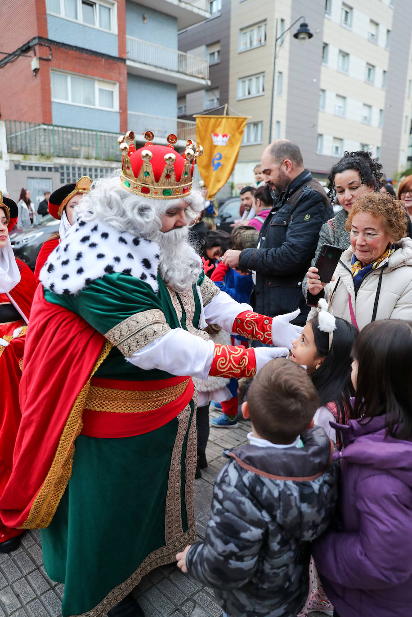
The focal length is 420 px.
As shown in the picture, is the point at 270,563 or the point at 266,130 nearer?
the point at 270,563

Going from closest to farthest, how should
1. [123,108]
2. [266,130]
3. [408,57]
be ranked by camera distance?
1. [123,108]
2. [266,130]
3. [408,57]

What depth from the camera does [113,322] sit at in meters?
1.55

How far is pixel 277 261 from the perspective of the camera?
318cm

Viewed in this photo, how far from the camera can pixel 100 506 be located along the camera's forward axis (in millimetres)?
1816

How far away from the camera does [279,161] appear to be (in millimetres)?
3285

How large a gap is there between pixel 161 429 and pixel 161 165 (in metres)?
1.15

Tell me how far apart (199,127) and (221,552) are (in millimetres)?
7254

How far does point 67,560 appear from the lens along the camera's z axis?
1.83 metres

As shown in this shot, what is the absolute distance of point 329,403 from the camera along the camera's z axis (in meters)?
1.90

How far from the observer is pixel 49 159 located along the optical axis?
14312 millimetres

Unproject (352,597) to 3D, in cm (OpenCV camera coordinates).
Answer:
(48, 94, 138)

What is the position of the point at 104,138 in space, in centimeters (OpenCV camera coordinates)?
(-384, -646, 1605)

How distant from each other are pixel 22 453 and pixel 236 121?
669cm

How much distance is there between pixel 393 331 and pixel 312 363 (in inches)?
29.3

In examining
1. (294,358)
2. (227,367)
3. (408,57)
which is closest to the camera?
(227,367)

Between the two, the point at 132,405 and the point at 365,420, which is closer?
the point at 365,420

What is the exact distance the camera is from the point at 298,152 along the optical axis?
3.33 meters

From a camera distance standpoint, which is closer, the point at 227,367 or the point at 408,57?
the point at 227,367

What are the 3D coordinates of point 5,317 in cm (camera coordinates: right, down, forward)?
(-126, 6, 266)

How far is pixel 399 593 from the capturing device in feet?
4.27

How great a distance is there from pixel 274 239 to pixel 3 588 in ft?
9.22

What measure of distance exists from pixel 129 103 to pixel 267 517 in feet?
63.8
